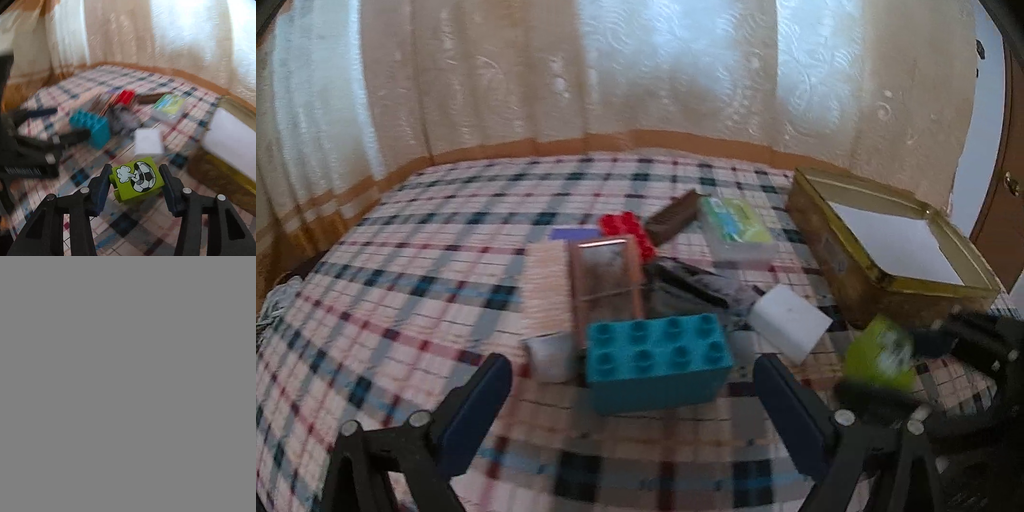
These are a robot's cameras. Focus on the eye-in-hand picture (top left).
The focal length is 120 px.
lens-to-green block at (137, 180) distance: 9.1 cm
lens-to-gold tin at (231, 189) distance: 8.6 cm
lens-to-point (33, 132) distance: 22.4 cm
